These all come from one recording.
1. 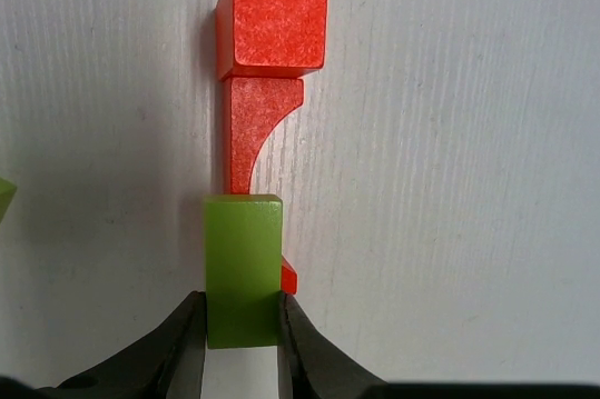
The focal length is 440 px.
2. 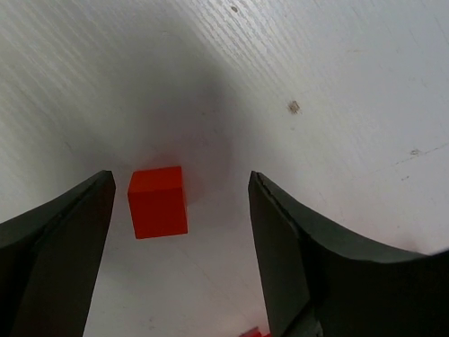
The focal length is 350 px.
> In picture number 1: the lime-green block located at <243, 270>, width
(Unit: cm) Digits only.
2.4
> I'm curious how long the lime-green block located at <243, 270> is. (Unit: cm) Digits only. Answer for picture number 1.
5.1
